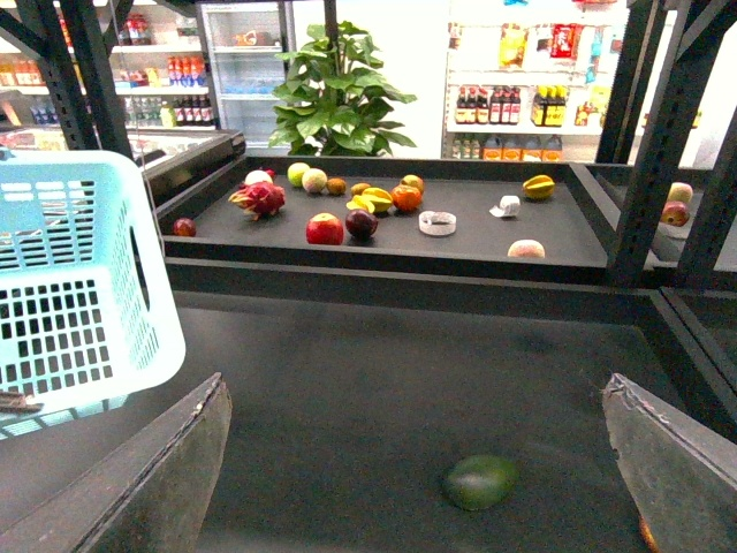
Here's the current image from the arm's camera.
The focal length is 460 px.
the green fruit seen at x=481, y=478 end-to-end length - 88 mm.
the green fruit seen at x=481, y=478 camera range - 535 mm.
